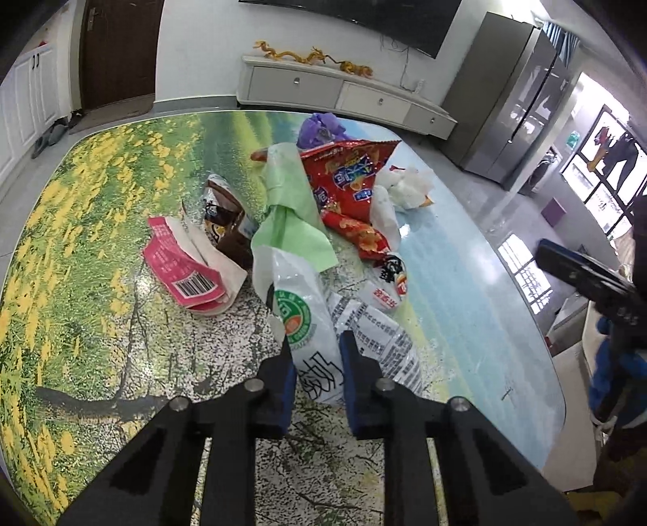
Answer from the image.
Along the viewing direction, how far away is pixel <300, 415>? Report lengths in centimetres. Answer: Somewhere near 12.1 cm.
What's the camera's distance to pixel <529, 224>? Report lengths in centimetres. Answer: Around 186.1 cm.
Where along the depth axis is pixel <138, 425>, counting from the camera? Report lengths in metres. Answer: Approximately 0.089 m.
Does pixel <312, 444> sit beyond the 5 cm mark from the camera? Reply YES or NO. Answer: YES
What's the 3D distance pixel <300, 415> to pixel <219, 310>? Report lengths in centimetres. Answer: 7.7 cm
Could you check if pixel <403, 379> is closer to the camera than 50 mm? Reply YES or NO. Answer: NO
